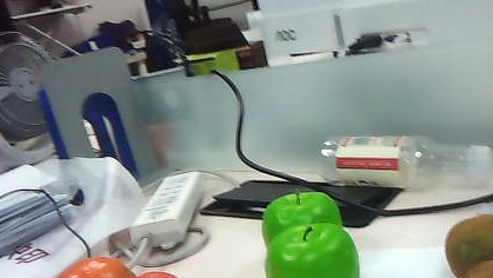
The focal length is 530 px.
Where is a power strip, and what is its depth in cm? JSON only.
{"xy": [164, 223], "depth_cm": 62.8}
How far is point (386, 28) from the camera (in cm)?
80.9
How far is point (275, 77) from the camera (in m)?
0.76
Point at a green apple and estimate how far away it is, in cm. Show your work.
Pixel: (313, 259)
Opposite edges: (266, 272), (359, 272)
Size in pixels = 359 - 266 = 93 px
Physical size: about 7.5 cm
Depth = focal length * physical size / size in pixels = 530 * 7.5 / 93 = 42.7 cm
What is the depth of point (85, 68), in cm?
86.5
